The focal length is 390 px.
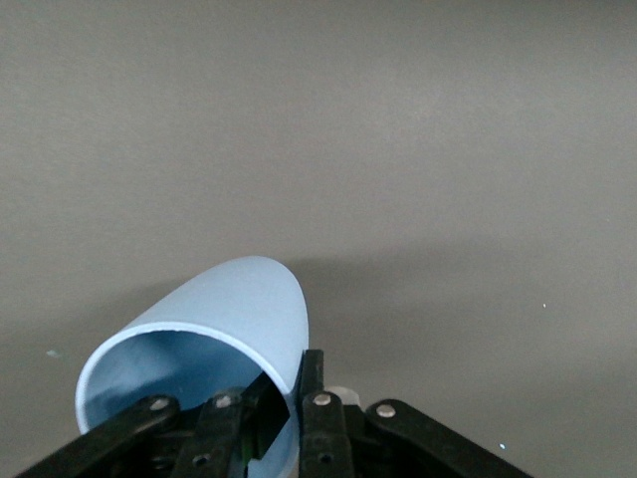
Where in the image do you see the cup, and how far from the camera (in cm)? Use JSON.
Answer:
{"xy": [234, 309], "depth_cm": 15.2}

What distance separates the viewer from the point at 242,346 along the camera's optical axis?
5.13 inches

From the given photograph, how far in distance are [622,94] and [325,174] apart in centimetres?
31.3

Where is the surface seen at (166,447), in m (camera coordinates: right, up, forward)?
(-0.041, -0.053, 0.100)

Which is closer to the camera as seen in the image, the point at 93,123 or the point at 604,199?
the point at 93,123

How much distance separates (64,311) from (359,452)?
25.2 cm

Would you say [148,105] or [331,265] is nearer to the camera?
[148,105]

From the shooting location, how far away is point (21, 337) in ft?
0.870

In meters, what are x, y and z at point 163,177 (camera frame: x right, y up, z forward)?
(-0.114, 0.047, 0.278)

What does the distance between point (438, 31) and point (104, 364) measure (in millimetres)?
335

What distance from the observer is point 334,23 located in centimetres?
29.7

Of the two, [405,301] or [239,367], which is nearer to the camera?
[239,367]

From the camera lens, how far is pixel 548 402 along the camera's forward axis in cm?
39.3

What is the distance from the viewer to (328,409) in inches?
4.43

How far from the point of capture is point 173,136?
0.276m

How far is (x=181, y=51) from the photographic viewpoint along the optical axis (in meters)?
0.272

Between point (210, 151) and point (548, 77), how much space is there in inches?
12.24

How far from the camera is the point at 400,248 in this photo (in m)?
0.332
